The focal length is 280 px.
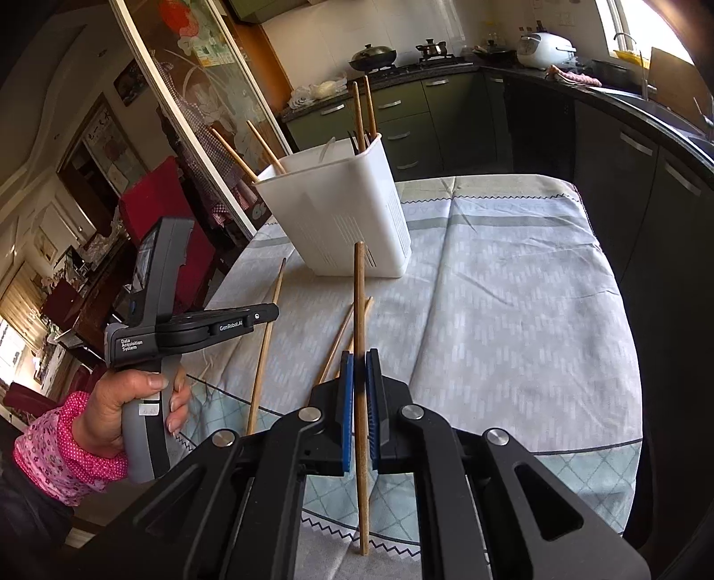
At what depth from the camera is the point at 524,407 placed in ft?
0.590

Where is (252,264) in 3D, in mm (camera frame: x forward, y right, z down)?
(467, -182, -53)

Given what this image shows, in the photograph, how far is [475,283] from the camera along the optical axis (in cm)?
27.5

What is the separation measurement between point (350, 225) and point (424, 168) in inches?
65.64

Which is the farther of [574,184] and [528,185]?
[574,184]

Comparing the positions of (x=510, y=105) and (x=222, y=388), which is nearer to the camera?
(x=222, y=388)

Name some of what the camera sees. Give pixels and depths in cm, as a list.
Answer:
- holder (339,210): 26.1 cm

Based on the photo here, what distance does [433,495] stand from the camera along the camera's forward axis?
45mm

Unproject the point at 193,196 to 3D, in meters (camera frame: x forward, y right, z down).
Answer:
(1.307, -0.920, -0.560)

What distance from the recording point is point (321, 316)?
325mm

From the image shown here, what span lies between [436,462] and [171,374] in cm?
20.3

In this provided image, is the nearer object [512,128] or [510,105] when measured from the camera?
[510,105]

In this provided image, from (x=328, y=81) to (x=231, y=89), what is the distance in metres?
0.777

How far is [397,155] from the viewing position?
5.286 ft

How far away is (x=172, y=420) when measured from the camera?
6.60 inches

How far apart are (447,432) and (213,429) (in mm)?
300

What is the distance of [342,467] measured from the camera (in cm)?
6.3

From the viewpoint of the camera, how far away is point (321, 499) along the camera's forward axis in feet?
0.612
